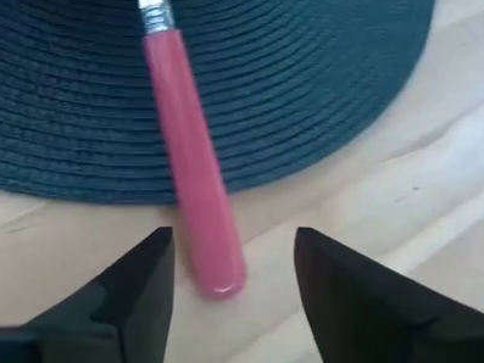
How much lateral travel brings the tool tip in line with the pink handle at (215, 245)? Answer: left 0.3cm
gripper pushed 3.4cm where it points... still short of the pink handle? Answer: no
